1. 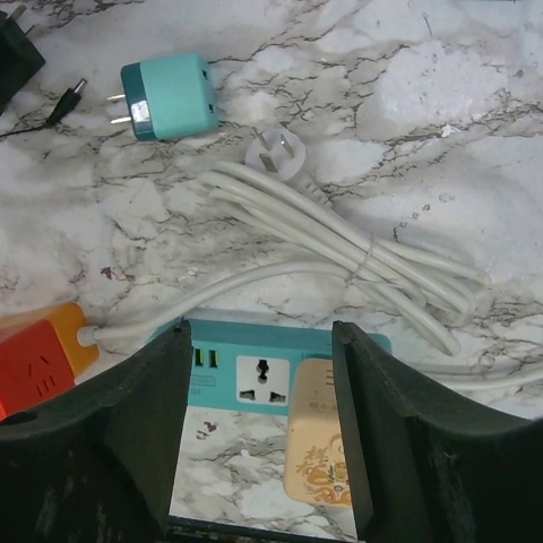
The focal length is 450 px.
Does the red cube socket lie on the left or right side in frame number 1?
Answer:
left
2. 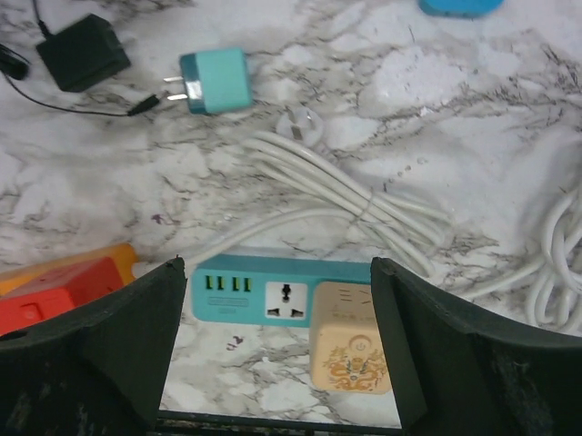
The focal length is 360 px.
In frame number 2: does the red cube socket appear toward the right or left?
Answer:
left
